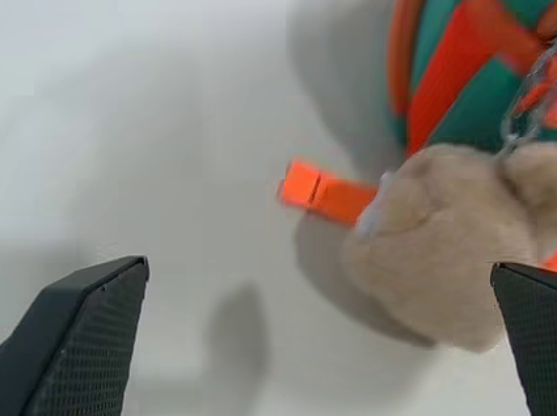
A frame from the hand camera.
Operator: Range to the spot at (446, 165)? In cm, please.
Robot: 15.0cm
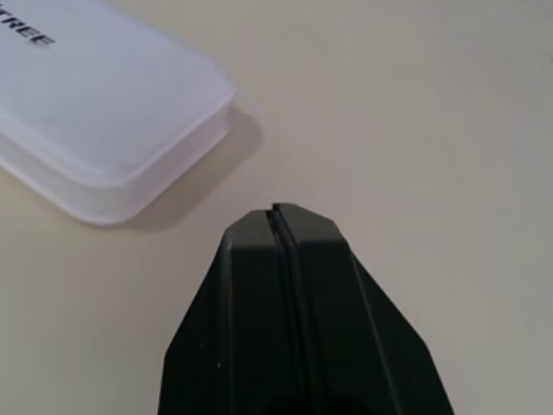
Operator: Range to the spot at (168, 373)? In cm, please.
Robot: 6.3cm
